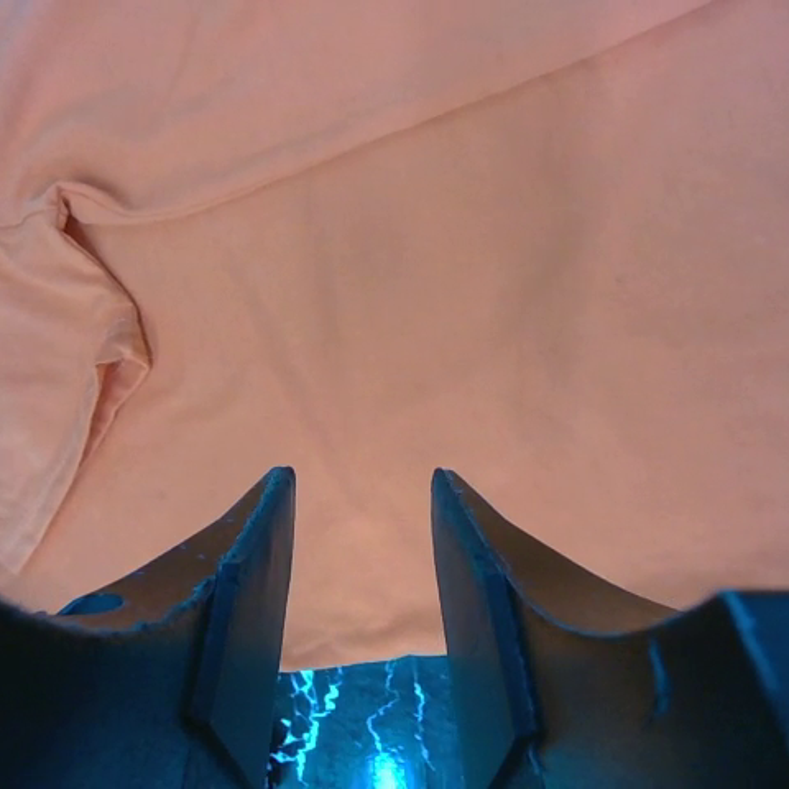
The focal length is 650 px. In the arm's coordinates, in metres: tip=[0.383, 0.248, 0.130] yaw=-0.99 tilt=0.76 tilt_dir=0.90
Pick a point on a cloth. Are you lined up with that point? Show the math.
Cloth: at (170, 250)
Spot straight below the gripper: (446, 406)
Gap right in the image ≈ -0.119 m
Gap up in the image ≈ 0.064 m
Image right, in the arm's axes = (cos(yaw), sin(yaw)) = (cos(-0.99), sin(-0.99)) = (0.549, -0.836)
Image up, in the arm's axes = (-sin(yaw), cos(yaw)) = (0.836, 0.549)
Move = gap right × image right + gap up × image up = -0.119 × (0.549, -0.836) + 0.064 × (0.836, 0.549) = (-0.012, 0.135) m
Target = tip + move = (0.383, 0.248) + (-0.012, 0.135) = (0.371, 0.383) m
Distance to move = √((-0.012)² + 0.135²) = 0.136 m
Lined up (within 0.02 m)? 0.136 ≥ 0.02, so no
